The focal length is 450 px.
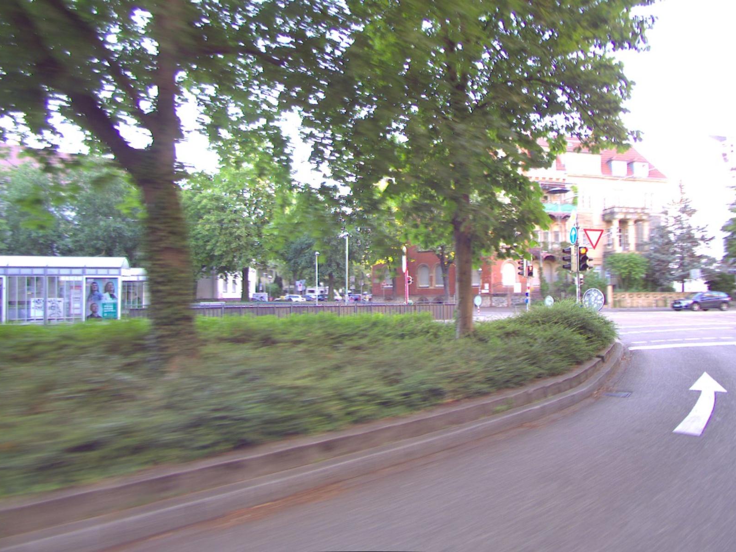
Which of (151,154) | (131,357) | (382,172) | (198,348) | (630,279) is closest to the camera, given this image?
(151,154)

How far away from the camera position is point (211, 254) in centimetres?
3967

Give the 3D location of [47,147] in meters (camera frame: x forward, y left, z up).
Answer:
(7.54, 5.28, 2.02)

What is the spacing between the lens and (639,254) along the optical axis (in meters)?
44.3

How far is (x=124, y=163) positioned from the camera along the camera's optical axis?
18.9ft

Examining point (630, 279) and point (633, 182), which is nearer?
point (630, 279)

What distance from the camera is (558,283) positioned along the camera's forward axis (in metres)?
45.4

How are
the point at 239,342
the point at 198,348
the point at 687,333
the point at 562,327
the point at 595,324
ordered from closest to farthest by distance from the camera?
the point at 198,348 < the point at 239,342 < the point at 562,327 < the point at 595,324 < the point at 687,333

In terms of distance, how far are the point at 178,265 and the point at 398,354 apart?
3.15 meters

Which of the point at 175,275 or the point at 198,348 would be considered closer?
the point at 175,275

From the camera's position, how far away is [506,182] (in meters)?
10.6

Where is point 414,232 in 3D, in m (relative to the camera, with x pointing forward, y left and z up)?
(11.17, -1.14, 1.03)

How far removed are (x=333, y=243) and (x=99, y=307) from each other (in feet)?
78.9

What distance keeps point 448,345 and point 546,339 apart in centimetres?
178

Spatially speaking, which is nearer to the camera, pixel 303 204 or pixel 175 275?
pixel 175 275

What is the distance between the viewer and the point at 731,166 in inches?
2144

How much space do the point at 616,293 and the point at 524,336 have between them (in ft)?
130

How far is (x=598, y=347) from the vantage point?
1029 centimetres

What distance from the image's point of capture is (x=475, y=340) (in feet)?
29.6

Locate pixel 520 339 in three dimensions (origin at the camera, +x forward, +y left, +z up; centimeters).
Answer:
(915, -310, -123)

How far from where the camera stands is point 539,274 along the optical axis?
45256 mm

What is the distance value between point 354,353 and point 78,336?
4.15m

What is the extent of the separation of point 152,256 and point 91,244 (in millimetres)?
36304
